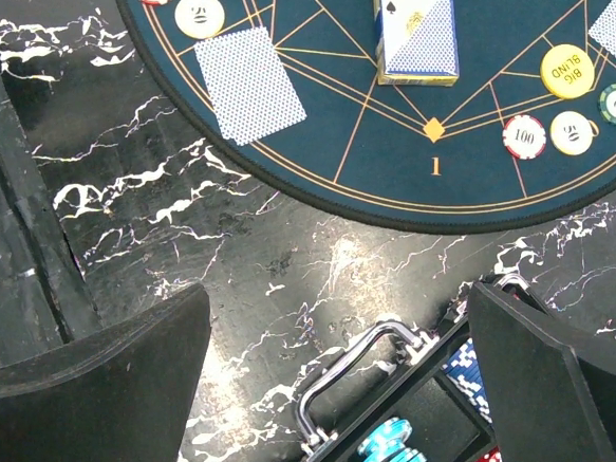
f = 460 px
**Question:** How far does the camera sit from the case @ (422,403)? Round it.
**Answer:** 0.36 m.

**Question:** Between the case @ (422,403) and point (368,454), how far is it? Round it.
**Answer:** 0.06 m.

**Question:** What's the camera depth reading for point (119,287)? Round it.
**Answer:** 0.37 m.

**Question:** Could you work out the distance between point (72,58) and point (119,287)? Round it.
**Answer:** 0.19 m.

